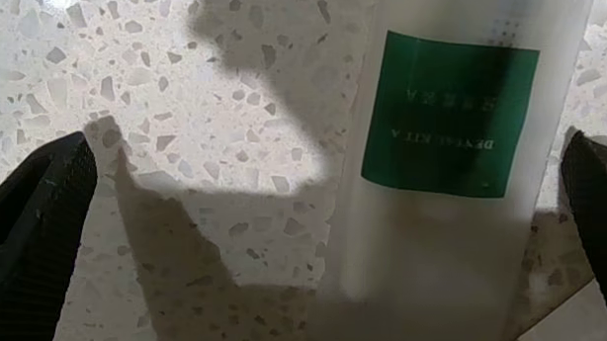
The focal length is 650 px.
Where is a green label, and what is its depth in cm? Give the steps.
Location: (454, 88)
Opposite edges: (374, 102), (521, 130)
Apparent size = √((521 - 374)² + (130 - 102)²) = 150 px
Real size ≈ 2.8 cm
Distance = focal length × real size / apparent size = 650 × 2.8 / 150 = 12.1 cm
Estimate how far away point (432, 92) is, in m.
0.119
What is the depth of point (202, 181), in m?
0.145
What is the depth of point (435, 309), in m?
0.139
